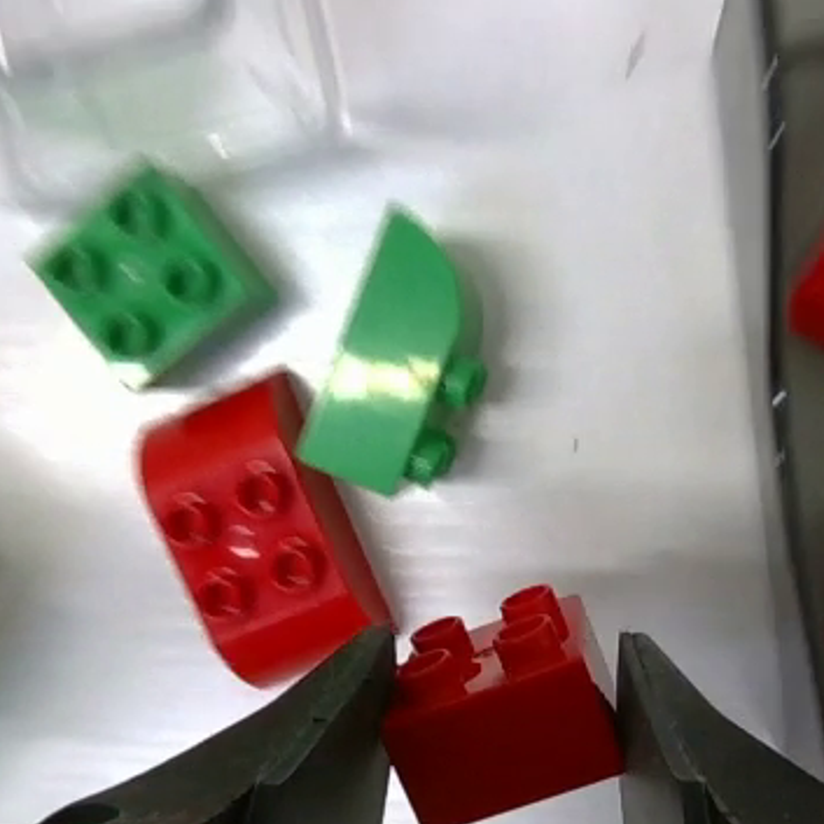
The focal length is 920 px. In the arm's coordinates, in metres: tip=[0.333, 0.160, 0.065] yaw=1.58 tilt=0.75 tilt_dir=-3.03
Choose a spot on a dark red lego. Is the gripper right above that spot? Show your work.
Dark red lego: at (503, 706)
Spot straight below the gripper: (505, 652)
Offset right in the image ≈ 0.003 m
Offset up in the image ≈ -0.002 m
Image right, in the arm's axes = (cos(yaw), sin(yaw)) = (cos(1.58), sin(1.58)) = (-0.009, 1.000)
Image up, in the arm's axes = (-sin(yaw), cos(yaw)) = (-1.000, -0.009)
Move = offset right * image right + offset up * image up = 0.003 * (-0.009, 1.000) + (-0.002) * (-1.000, -0.009) = (0.002, 0.003) m
Goal = tip + move = (0.333, 0.160) + (0.002, 0.003) = (0.335, 0.163) m
Distance to move = sqrt(0.002^2 + 0.003^2) = 0.004 m
Lined up (within 0.02 m)? 0.004 < 0.02, so yes
